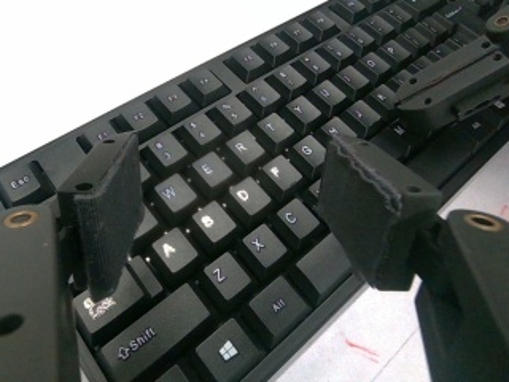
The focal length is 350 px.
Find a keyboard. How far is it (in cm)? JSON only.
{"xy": [239, 282], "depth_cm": 12.5}
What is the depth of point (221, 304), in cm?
12.3
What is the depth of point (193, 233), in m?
0.135
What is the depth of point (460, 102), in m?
0.146
